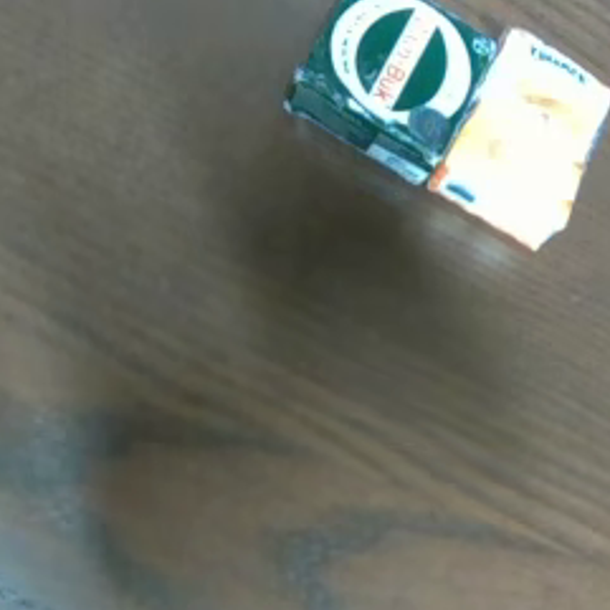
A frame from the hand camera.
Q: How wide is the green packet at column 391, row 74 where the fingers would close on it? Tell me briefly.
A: 0.061 meters, roughly.
